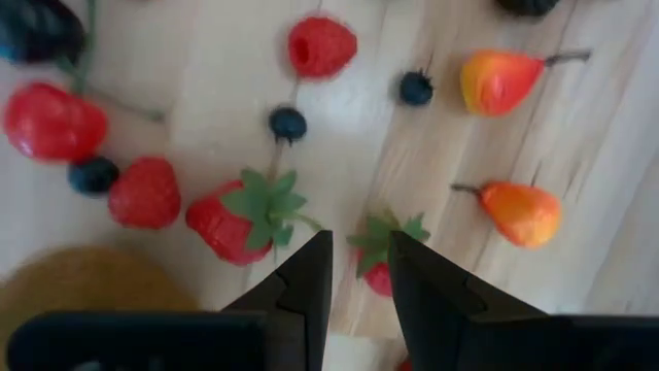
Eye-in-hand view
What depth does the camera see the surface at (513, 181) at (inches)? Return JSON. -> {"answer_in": 7.0}
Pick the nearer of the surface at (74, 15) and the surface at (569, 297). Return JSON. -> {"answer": "surface at (74, 15)"}
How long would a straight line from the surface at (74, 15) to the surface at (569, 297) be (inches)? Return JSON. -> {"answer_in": 11.3}
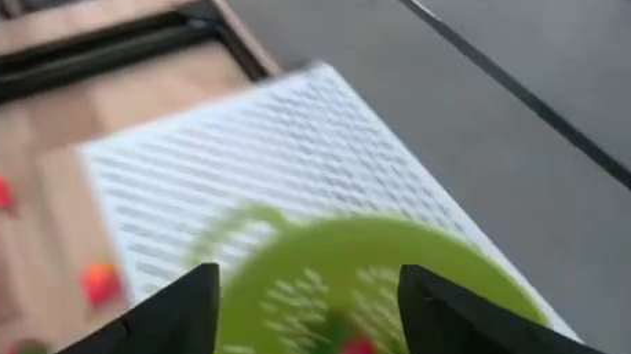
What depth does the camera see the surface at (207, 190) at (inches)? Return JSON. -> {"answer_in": 11.9}
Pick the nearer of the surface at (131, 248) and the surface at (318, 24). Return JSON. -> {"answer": "surface at (131, 248)"}
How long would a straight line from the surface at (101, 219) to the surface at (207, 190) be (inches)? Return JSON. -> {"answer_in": 7.7}
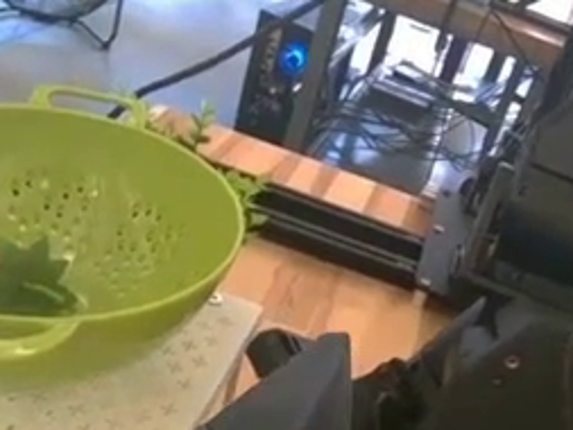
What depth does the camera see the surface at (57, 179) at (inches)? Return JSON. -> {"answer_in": 14.3}
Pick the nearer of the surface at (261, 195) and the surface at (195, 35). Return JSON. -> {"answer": "surface at (261, 195)"}
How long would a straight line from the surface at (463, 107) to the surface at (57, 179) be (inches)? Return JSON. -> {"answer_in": 107.2}
